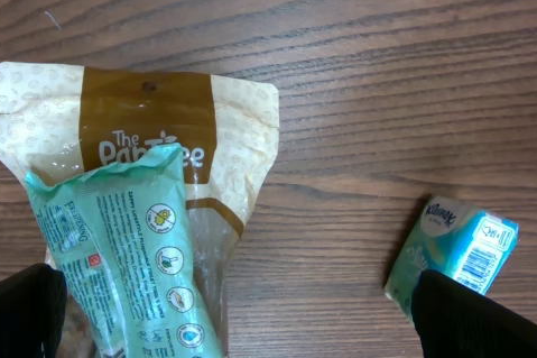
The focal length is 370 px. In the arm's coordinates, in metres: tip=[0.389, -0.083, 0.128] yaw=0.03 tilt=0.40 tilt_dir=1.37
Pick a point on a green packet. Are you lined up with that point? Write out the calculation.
Green packet: at (111, 213)
Where the gripper would land: (215, 206)
Offset right in the image ≈ -0.046 m
Offset up in the image ≈ 0.004 m
Image right, in the arm's axes = (cos(yaw), sin(yaw)) = (cos(0.03), sin(0.03)) = (1.000, 0.030)
Image up, in the arm's axes = (-sin(yaw), cos(yaw)) = (-0.030, 1.000)
Move = offset right × image right + offset up × image up = -0.046 × (1.000, 0.030) + 0.004 × (-0.030, 1.000) = (-0.046, 0.003) m
New position = tip + move = (0.389, -0.083) + (-0.046, 0.003) = (0.343, -0.080) m
Length of the move = √((-0.046)² + 0.003²) = 0.046 m
Lined up (within 0.02 m)? 0.046 ≥ 0.02, so no
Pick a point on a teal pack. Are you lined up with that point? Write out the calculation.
Teal pack: at (462, 239)
Where the gripper would land: (215, 206)
Offset right in the image ≈ 0.132 m
Offset up in the image ≈ -0.016 m
Image right, in the arm's axes = (cos(yaw), sin(yaw)) = (cos(0.03), sin(0.03)) = (1.000, 0.030)
Image up, in the arm's axes = (-sin(yaw), cos(yaw)) = (-0.030, 1.000)
Move = offset right × image right + offset up × image up = 0.132 × (1.000, 0.030) + (-0.016) × (-0.030, 1.000) = (0.132, -0.012) m
New position = tip + move = (0.389, -0.083) + (0.132, -0.012) = (0.521, -0.095) m
Length of the move = √(0.132² + (-0.012)²) = 0.133 m
Lined up (within 0.02 m)? 0.133 ≥ 0.02, so no
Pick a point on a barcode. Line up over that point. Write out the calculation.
Barcode: at (477, 272)
Where the gripper would land: (215, 206)
Offset right in the image ≈ 0.137 m
Offset up in the image ≈ -0.033 m
Image right, in the arm's axes = (cos(yaw), sin(yaw)) = (cos(0.03), sin(0.03)) = (1.000, 0.030)
Image up, in the arm's axes = (-sin(yaw), cos(yaw)) = (-0.030, 1.000)
Move = offset right × image right + offset up × image up = 0.137 × (1.000, 0.030) + (-0.033) × (-0.030, 1.000) = (0.138, -0.029) m
New position = tip + move = (0.389, -0.083) + (0.138, -0.029) = (0.527, -0.112) m
Length of the move = √(0.138² + (-0.029)²) = 0.141 m
Lined up before moving (within 0.02 m)? 0.141 ≥ 0.02, so no
